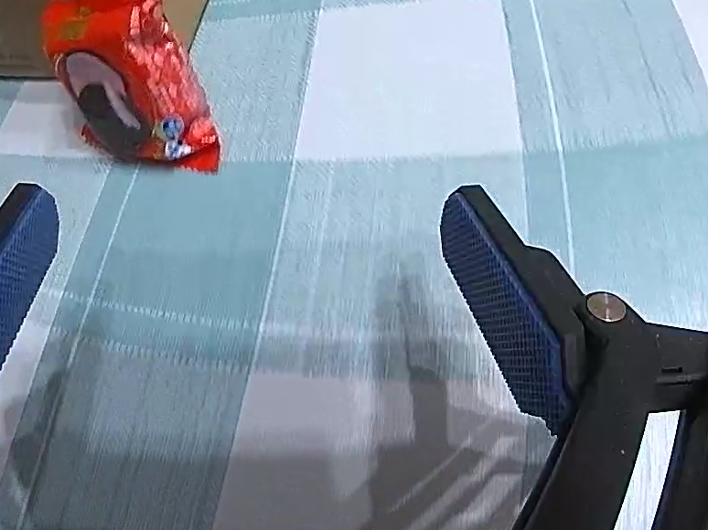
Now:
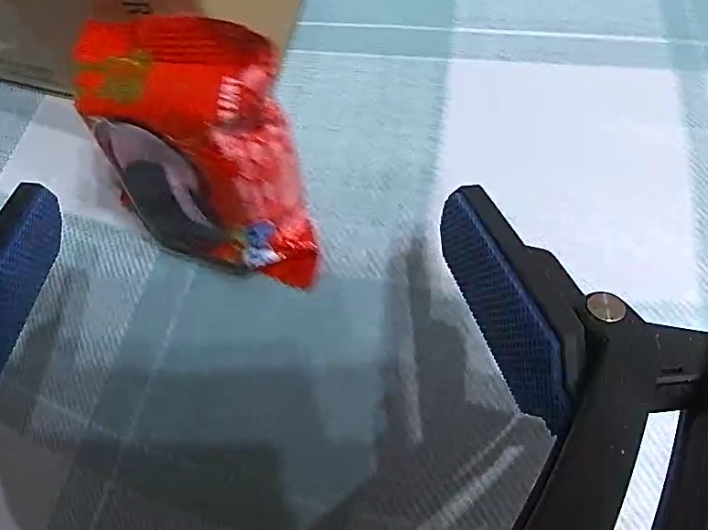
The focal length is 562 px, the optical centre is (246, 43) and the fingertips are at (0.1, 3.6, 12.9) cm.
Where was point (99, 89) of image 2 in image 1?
[59, 34]
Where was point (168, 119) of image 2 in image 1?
[101, 42]
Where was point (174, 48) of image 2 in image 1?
[103, 0]
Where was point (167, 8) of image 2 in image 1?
out of view
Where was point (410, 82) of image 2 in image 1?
[290, 31]
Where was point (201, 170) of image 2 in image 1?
[125, 77]
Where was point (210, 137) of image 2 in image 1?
[127, 49]
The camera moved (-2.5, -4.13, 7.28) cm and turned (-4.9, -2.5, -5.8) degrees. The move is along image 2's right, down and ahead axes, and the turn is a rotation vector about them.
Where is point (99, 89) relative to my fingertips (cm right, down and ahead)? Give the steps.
In image 1: (59, 34)
Lens distortion: small
Corrected for the turn = (59, 34) rotated by (4.9, 2.5, 5.8) degrees = (89, -31)
Disparity in y = -31 - 89 = -120 px
Pixels from centre = -31 - 43 = -74 px
Depth = (focal length * move down - pixels from centre * move ahead) / disparity = (562 * (-4.13) - (-74) * 7.28) / (-120) = (-2321.06 - (-538.72)) / (-120) = -1782.34 / (-120) = 14.9 cm
Right of the camera = (x - centre x) * depth / focal length = (99 - 246) * 14.9 / 562 = -3.9 cm
Down from the camera = (y - centre y) * depth / focal length = (89 - 43) * 14.9 / 562 = 1.2 cm
Offset = (right, down, depth) - fingertips = (-3.9, 1.2, 14.9) - (0.1, 3.6, 12.9) = (-4.0, -2.4, 2.0) cm
Between the fingers? no
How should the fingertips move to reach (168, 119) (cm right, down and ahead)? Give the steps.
In image 1: (101, 42)
Lens distortion: small
Corrected for the turn = (101, 42) rotated by (4.9, 2.5, 5.8) degrees = (129, -19)
Disparity in y = -19 - 119 = -138 px
Pixels from centre = -19 - 43 = -62 px
Depth = (focal length * move down - pixels from centre * move ahead) / disparity = (562 * (-4.13) - (-62) * 7.28) / (-138) = (-2321.06 - (-451.36)) / (-138) = -1869.7 / (-138) = 13.5 cm
Right of the camera = (x - centre x) * depth / focal length = (168 - 246) * 13.5 / 562 = -1.9 cm
Down from the camera = (y - centre y) * depth / focal length = (119 - 43) * 13.5 / 562 = 1.8 cm
Offset = (right, down, depth) - fingertips = (-1.9, 1.8, 13.5) - (0.1, 3.6, 12.9) = (-2.0, -1.8, 0.6) cm
Between the fingers? maybe
